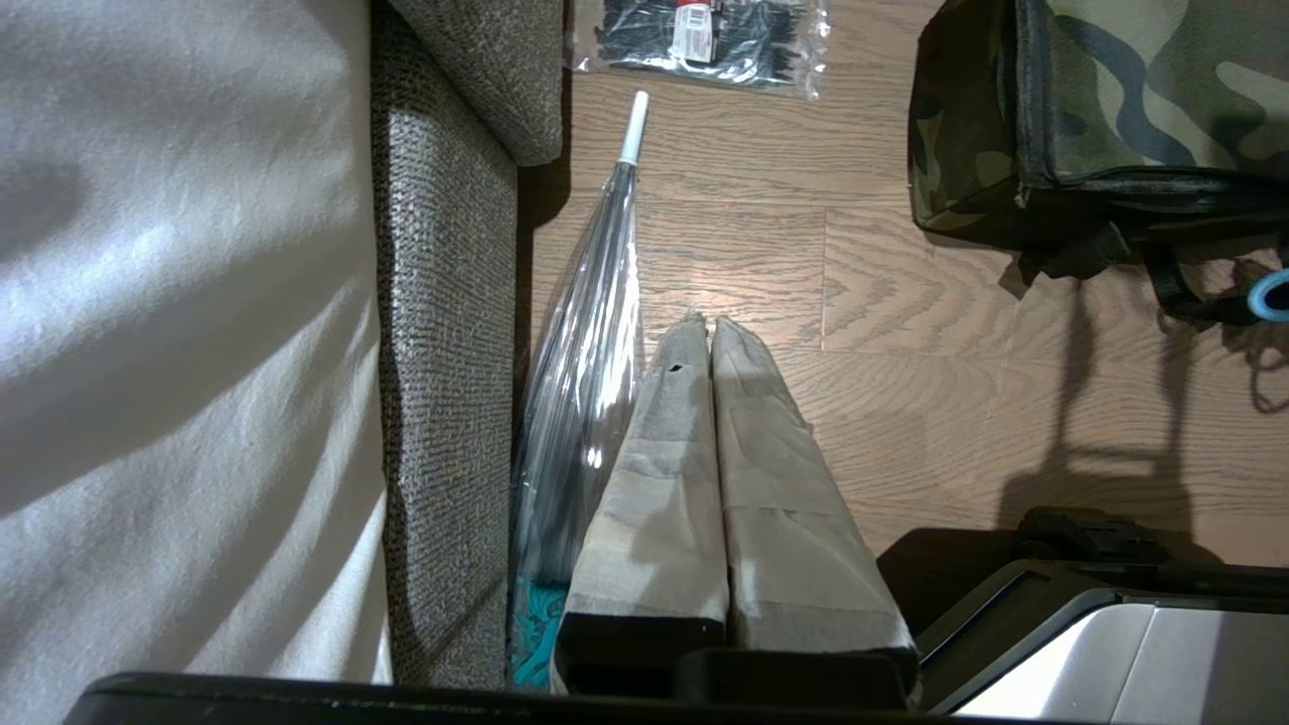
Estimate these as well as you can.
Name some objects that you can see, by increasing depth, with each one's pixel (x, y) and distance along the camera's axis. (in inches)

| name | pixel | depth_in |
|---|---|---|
| white blanket | [191, 479] | 6.3 |
| gray fabric sofa | [465, 94] | 13.0 |
| camouflage bag | [1079, 138] | 16.5 |
| clear plastic umbrella | [580, 396] | 21.6 |

